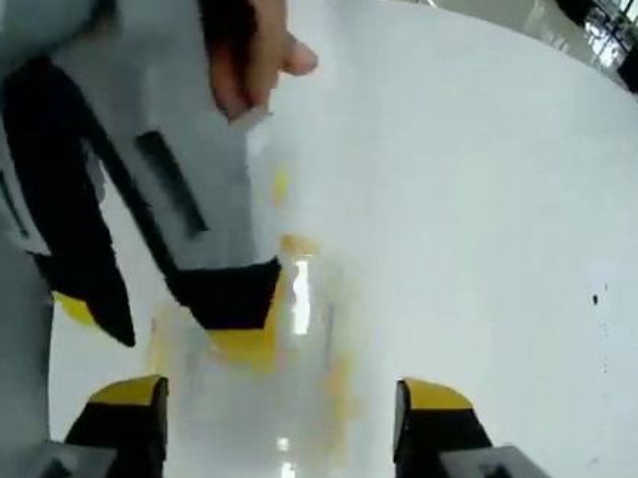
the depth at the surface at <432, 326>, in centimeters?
24.1
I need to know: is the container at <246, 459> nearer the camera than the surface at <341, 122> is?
yes
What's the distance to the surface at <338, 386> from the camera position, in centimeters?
22.2
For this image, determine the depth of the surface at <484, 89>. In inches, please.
13.5
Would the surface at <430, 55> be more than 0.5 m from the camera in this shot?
no
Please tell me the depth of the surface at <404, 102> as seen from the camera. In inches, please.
12.6
